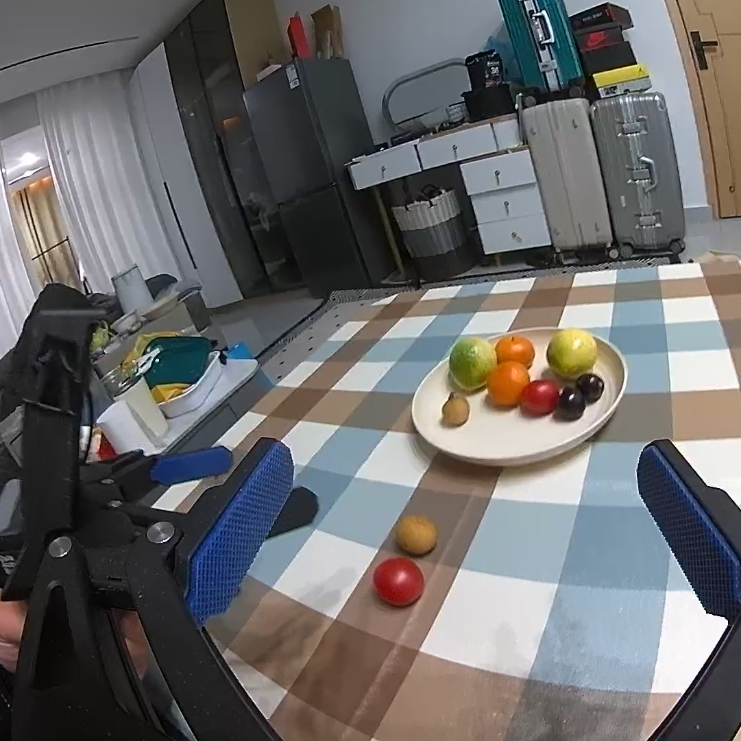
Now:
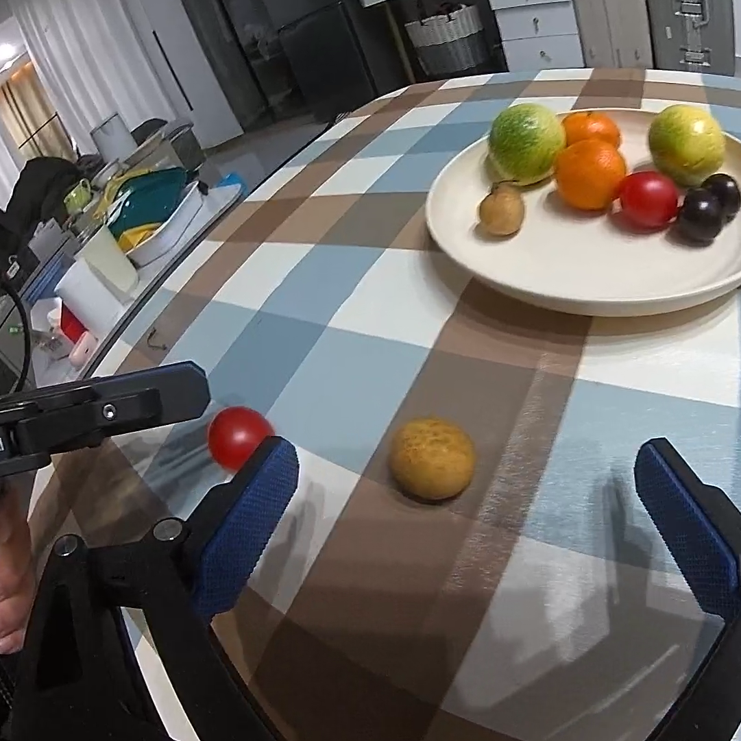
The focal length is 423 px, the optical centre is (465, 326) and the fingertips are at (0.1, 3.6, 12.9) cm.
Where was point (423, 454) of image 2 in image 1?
[411, 528]
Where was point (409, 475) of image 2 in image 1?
[405, 539]
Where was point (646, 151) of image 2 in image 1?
[546, 361]
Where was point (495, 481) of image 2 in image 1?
[448, 546]
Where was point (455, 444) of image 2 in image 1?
[427, 525]
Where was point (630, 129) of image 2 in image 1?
[542, 343]
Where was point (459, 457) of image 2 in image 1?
[429, 531]
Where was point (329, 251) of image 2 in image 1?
[350, 431]
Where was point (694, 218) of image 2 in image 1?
[566, 405]
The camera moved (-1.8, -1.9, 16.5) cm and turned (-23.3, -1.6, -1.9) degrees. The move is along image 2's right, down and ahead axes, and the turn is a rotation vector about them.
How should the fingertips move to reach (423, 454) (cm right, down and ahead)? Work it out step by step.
In image 1: (411, 528)
Lens distortion: too large to triangulate
Depth ≈ 13.4 cm
Right of the camera ≈ -1.4 cm
Down from the camera ≈ 4.2 cm
Offset = (right, down, depth) − fingertips = (-1.4, 4.2, 13.4) − (0.1, 3.6, 12.9) = (-1.5, 0.6, 0.5) cm
Would the fingertips close on that exact spot? yes
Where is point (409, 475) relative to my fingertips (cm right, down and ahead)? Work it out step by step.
In image 1: (405, 539)
Lens distortion: too large to triangulate
Depth ≈ 13.6 cm
Right of the camera ≈ -1.9 cm
Down from the camera ≈ 5.1 cm
Offset = (right, down, depth) − fingertips = (-1.9, 5.1, 13.6) − (0.1, 3.6, 12.9) = (-2.0, 1.5, 0.7) cm
Would the fingertips close on that exact spot? maybe
